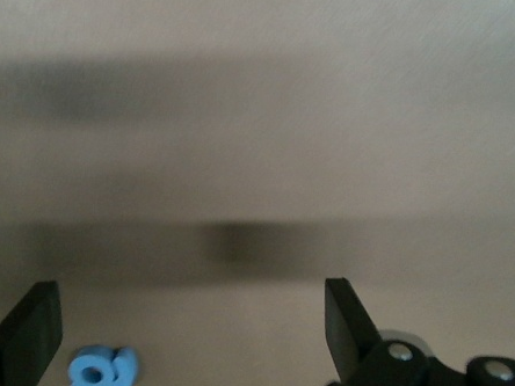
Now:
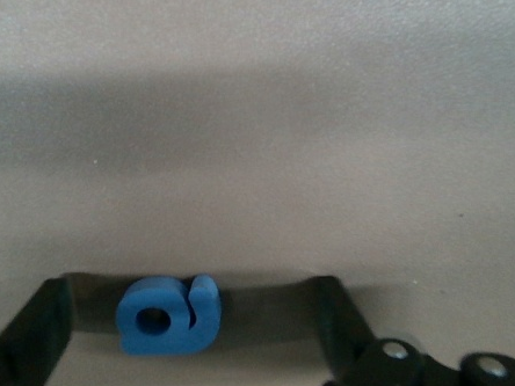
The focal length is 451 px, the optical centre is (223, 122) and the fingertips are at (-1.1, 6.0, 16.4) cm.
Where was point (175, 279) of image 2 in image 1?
[108, 349]
